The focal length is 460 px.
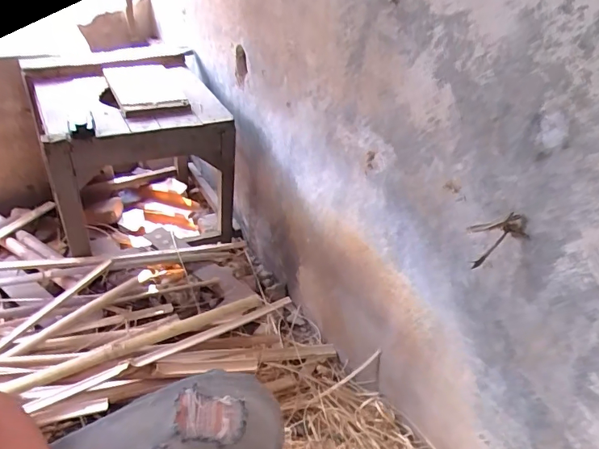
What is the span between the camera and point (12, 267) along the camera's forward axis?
116.1cm

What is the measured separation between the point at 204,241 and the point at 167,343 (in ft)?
1.266

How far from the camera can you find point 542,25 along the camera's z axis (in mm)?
487

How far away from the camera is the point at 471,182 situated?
62.4cm

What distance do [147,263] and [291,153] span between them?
52.8cm

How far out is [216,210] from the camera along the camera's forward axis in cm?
156.0

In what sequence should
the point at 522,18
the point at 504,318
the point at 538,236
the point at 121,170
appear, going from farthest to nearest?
the point at 121,170, the point at 504,318, the point at 538,236, the point at 522,18

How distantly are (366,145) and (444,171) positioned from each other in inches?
7.32

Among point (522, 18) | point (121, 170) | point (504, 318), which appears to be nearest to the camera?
point (522, 18)

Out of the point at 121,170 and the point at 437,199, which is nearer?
the point at 437,199

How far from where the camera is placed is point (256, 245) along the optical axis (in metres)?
1.379

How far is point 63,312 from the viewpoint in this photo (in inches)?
42.82

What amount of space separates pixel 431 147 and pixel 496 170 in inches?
4.29

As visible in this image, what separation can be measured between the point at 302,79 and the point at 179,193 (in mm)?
758

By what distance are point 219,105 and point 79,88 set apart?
366 millimetres

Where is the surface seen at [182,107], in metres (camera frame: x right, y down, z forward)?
(-0.292, -0.292, 1.159)

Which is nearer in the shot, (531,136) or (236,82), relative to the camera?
(531,136)

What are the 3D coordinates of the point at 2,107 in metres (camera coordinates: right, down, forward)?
(-0.837, -0.328, 1.302)

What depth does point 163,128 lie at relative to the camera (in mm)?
1104

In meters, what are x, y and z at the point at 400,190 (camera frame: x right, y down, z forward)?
(0.161, -0.054, 0.742)

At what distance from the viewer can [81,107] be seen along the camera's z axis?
112.8 centimetres

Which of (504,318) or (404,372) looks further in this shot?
(404,372)

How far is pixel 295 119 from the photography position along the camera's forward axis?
1013 millimetres
